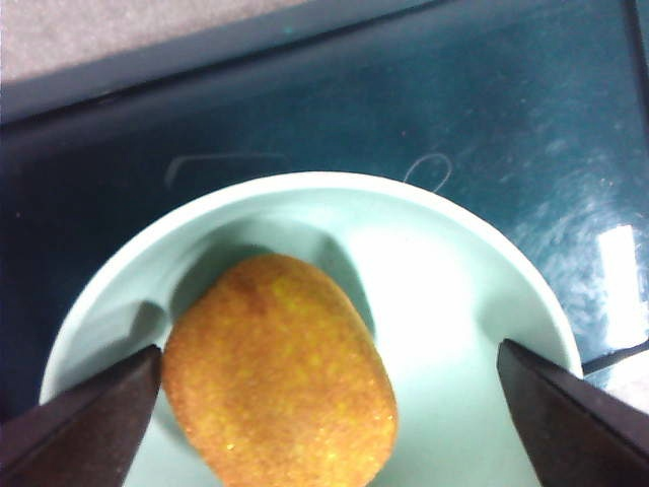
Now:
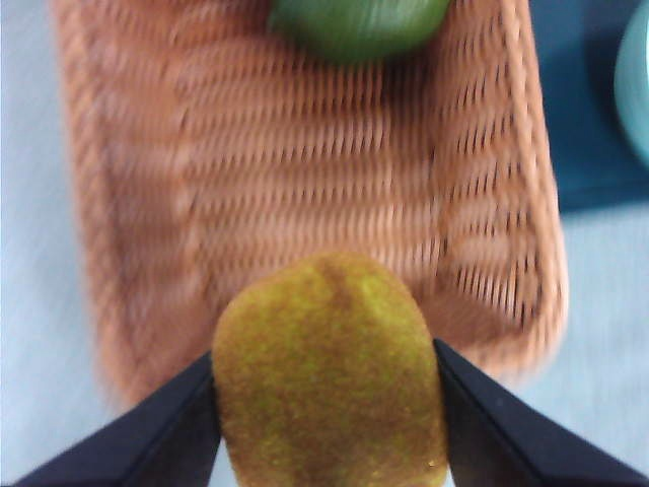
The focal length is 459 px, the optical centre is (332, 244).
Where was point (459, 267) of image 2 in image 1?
out of view
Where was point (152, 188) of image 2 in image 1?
out of view
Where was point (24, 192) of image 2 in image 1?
out of view
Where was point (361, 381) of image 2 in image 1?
moved
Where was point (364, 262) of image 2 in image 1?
moved
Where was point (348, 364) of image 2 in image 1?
moved
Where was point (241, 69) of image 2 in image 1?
out of view
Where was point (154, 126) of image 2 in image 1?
out of view
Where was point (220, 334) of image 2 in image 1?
moved
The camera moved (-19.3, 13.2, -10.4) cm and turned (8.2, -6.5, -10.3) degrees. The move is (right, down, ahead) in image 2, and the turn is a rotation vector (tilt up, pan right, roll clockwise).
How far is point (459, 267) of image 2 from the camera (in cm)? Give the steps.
Same point in image 1: out of view, so can't triangulate
Depth by eye ≈ 23.7 cm
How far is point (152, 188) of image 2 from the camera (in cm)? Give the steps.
Same point in image 1: out of view, so can't triangulate
Depth by eye ≈ 22.4 cm
